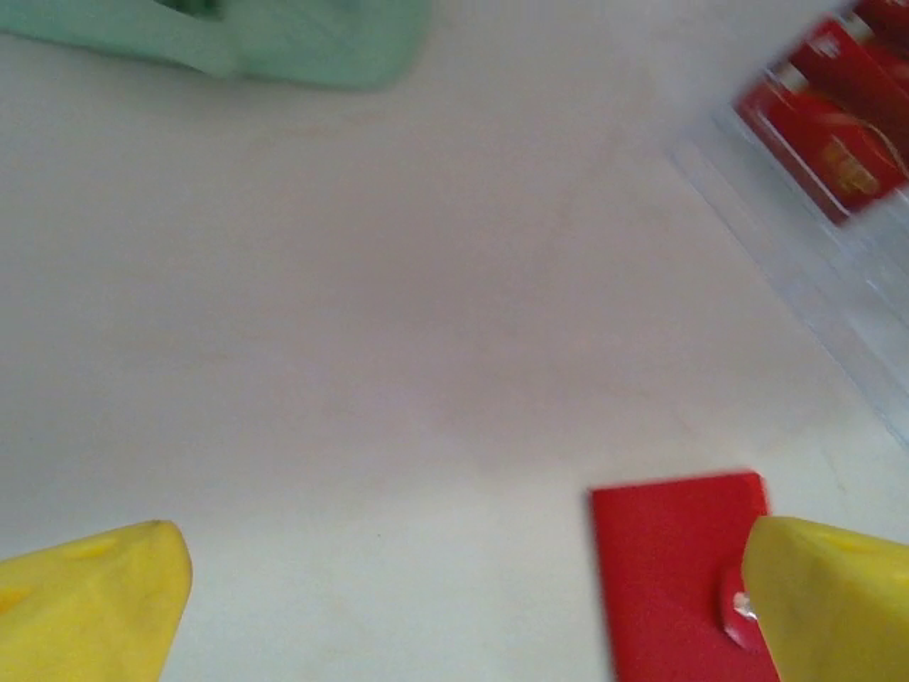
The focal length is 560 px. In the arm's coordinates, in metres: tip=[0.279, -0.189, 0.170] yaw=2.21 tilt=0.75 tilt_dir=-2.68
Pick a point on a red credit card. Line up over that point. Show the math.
Red credit card: at (671, 536)
Where the gripper would land: (405, 523)
Gap right in the picture: about 0.118 m
Gap up in the picture: about -0.007 m
Picture right, in the arm's axes = (cos(yaw), sin(yaw)) = (cos(2.21), sin(2.21)) = (-0.597, 0.803)
Picture up, in the arm's axes = (-sin(yaw), cos(yaw)) = (-0.803, -0.597)
Move = gap right * picture right + gap up * picture up = 0.118 * (-0.597, 0.803) + (-0.007) * (-0.803, -0.597) = (-0.065, 0.099) m
Target = tip + move = (0.279, -0.189) + (-0.065, 0.099) = (0.214, -0.090) m
Length of the move = sqrt((-0.065)^2 + 0.099^2) = 0.118 m
Lined up to begin with (within 0.02 m)? 0.118 >= 0.02, so no
